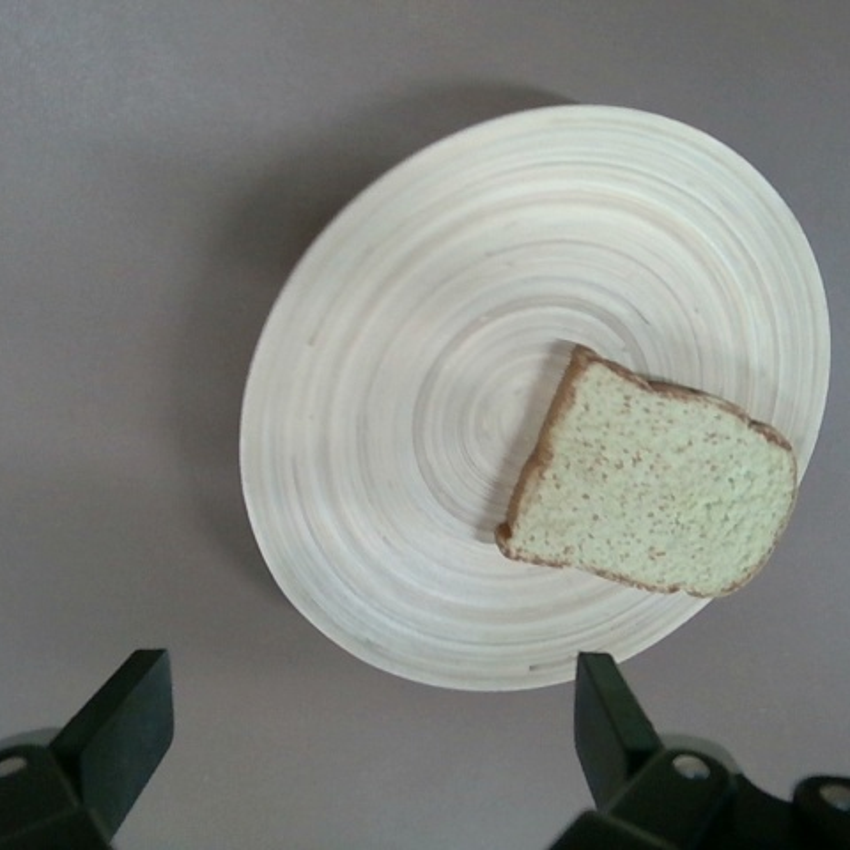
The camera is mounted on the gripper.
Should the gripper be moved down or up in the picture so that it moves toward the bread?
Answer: up
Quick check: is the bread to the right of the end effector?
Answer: Yes
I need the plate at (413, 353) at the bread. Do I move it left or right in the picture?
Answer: right
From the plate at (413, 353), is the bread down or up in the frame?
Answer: down
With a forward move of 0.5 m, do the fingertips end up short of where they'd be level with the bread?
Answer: No
